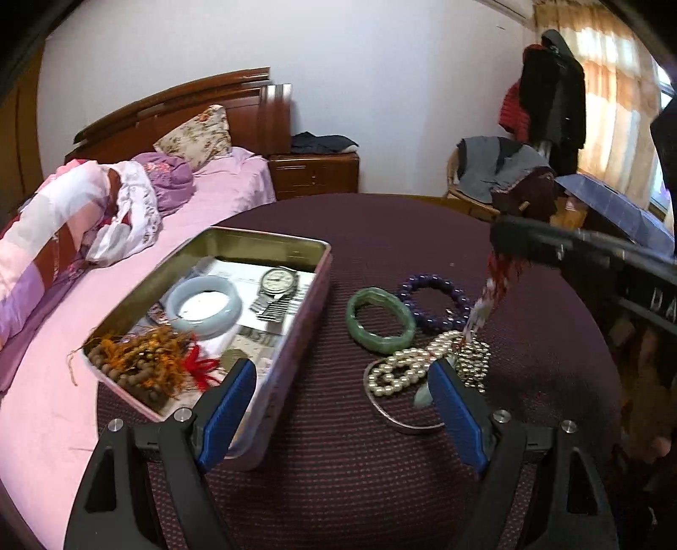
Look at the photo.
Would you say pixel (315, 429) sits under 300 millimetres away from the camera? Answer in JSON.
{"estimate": true}

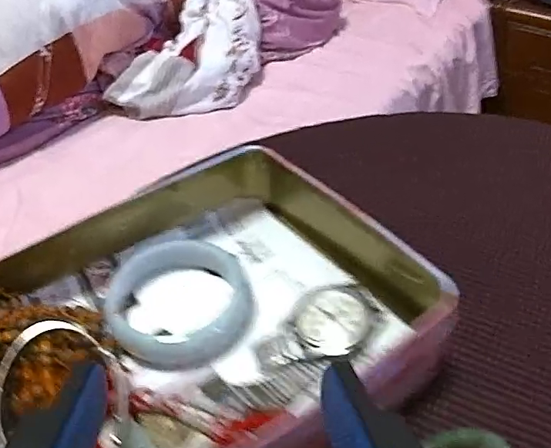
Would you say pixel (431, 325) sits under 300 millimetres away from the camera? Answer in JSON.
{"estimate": true}

